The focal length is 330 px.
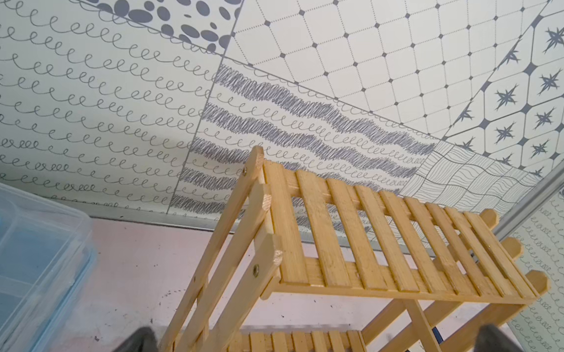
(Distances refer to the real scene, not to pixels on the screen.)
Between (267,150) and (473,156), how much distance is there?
425mm

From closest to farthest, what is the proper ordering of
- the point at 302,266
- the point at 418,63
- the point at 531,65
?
the point at 302,266, the point at 418,63, the point at 531,65

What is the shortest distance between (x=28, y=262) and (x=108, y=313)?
5.09 inches

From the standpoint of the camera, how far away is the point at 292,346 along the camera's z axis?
46.2 cm

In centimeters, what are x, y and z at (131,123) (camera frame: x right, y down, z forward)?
(-19.4, -6.6, 45.5)

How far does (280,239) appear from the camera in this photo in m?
0.198

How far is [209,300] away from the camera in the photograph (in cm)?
28.2

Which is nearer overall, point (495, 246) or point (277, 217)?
point (277, 217)

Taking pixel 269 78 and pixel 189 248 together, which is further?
pixel 189 248

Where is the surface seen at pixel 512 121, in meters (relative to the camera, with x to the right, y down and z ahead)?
(0.449, -0.099, 0.595)

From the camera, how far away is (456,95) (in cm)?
52.7

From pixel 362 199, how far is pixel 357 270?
7.7cm

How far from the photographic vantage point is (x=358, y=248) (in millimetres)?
237

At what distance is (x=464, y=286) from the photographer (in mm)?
261

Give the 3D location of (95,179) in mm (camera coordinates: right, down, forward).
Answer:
(-260, 3, 502)

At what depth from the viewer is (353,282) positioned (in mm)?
217

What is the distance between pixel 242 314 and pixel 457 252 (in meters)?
0.201

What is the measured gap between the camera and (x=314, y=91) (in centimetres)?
47.2

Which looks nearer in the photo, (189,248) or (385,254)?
(385,254)

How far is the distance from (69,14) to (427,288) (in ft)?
1.385

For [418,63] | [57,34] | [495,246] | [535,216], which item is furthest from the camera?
[535,216]

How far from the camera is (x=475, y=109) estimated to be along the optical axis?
1.822 feet

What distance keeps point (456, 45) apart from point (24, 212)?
0.556m
